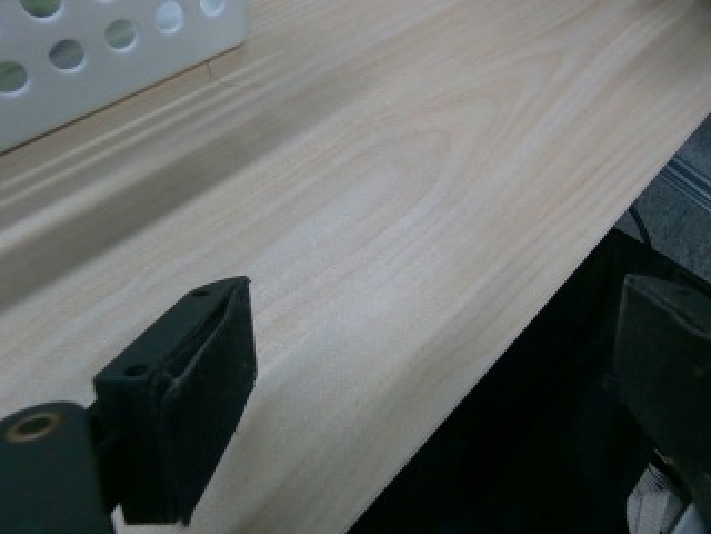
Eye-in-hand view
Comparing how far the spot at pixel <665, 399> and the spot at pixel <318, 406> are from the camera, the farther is the spot at pixel <318, 406>.
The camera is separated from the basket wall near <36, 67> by 12.8 centimeters.
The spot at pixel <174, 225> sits 13.7 centimeters from the camera.
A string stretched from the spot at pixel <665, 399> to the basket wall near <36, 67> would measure 15.8 centimeters.
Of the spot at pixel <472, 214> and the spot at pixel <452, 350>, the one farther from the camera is the spot at pixel <472, 214>.
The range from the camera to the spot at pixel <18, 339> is 11.8 centimeters.
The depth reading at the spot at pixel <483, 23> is 19.8 centimeters.
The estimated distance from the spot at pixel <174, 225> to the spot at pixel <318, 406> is 6.3 centimeters.
